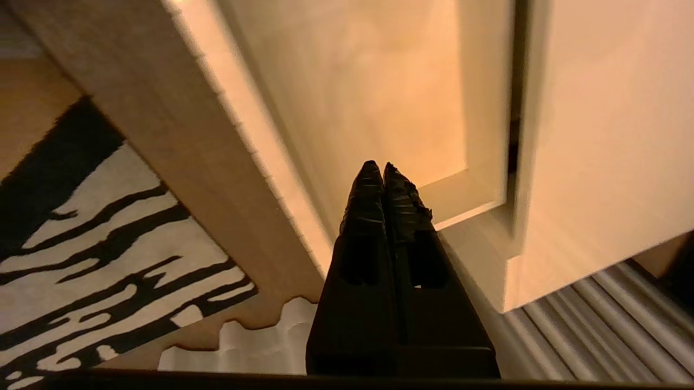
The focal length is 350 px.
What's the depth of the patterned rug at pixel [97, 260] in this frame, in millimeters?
About 689 millimeters.

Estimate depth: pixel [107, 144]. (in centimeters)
About 57.1 centimeters.

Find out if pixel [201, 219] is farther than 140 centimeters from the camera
No.

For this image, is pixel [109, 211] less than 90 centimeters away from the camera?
Yes.

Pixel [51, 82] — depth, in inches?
About 19.6 inches.

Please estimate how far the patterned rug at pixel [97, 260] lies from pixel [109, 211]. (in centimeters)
About 12.7 centimeters.

